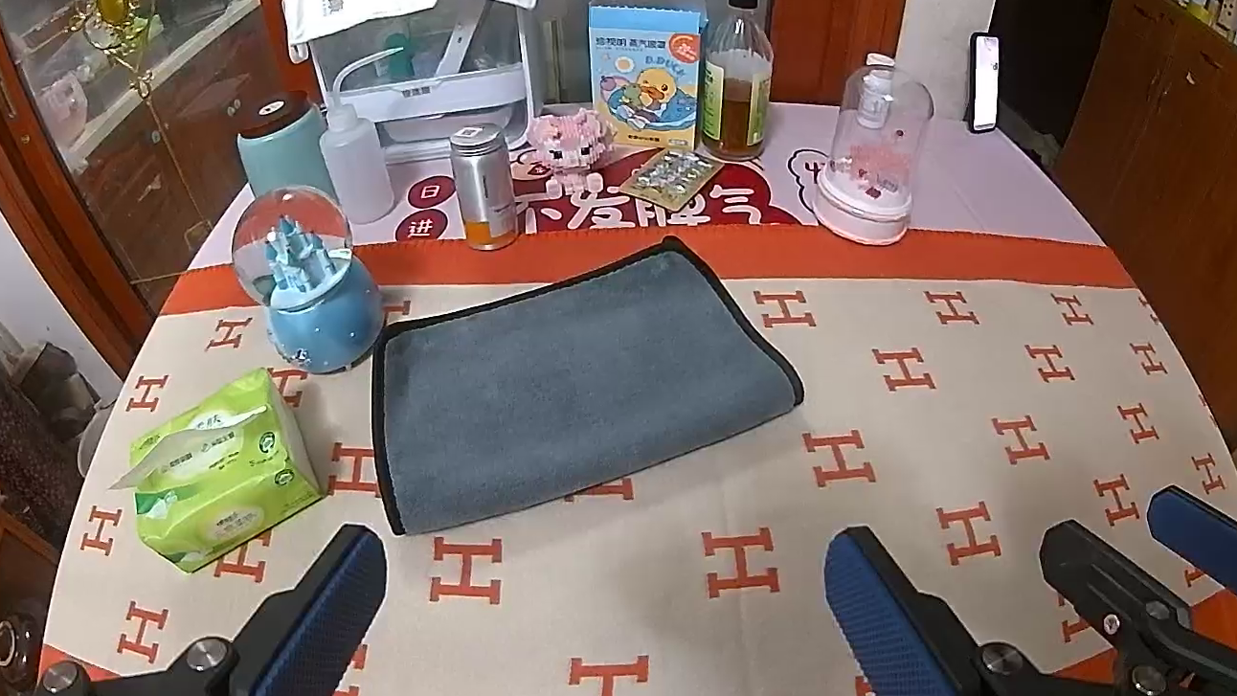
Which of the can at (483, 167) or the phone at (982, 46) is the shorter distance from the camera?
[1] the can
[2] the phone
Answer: 1
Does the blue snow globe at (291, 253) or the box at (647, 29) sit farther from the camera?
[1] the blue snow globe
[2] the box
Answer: 2
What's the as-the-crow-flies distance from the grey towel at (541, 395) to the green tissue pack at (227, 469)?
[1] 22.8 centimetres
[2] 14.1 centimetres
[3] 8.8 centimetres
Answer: 1
